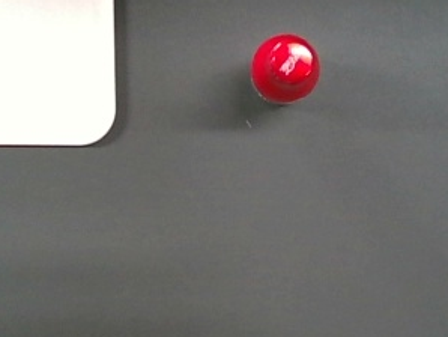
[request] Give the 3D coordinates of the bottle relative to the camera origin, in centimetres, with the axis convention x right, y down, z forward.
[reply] 3.8, -7.7, 41.3
